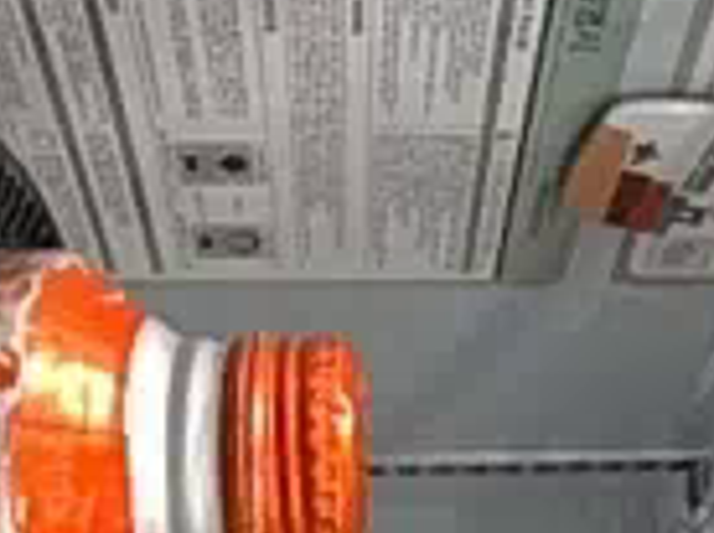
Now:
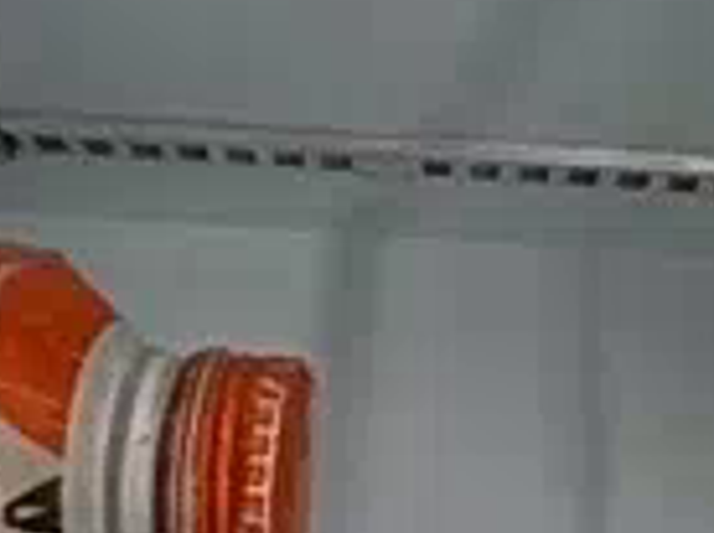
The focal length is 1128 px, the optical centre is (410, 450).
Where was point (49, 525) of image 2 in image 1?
out of view
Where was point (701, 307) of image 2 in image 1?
out of view
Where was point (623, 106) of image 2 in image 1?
[501, 427]
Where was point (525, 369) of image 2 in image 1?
out of view
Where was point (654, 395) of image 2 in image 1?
out of view
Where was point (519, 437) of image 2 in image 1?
out of view
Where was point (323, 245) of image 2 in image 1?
hidden
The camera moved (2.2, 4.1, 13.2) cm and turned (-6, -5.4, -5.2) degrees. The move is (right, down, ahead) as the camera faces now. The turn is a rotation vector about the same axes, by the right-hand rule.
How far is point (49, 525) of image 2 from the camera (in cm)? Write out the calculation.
Same point in image 1: out of view, so can't triangulate
Depth ~ 15.4 cm
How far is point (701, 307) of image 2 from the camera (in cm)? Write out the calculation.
Same point in image 1: out of view, so can't triangulate
Depth ~ 34.4 cm
